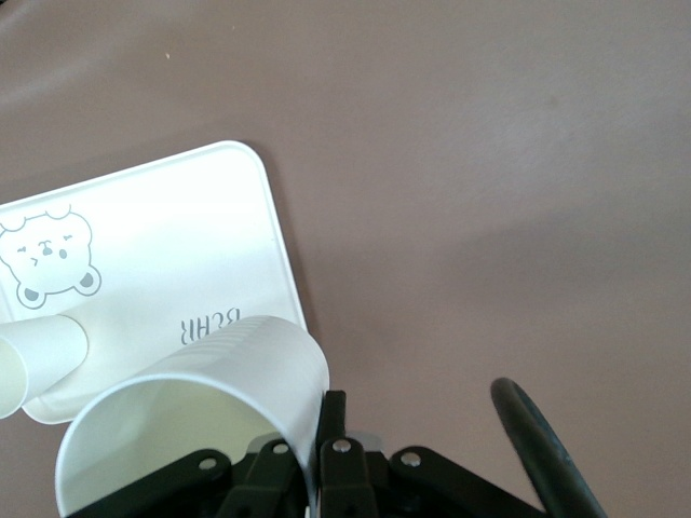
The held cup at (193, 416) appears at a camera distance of 0.184 m.
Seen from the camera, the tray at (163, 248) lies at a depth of 0.391 m.
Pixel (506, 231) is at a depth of 0.359 m.
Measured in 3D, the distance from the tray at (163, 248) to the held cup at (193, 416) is 0.245 m.
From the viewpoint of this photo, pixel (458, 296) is 0.370 m away.
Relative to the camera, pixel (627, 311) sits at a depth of 0.357 m.
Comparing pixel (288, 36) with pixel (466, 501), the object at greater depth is pixel (288, 36).
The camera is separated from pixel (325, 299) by 0.383 m.
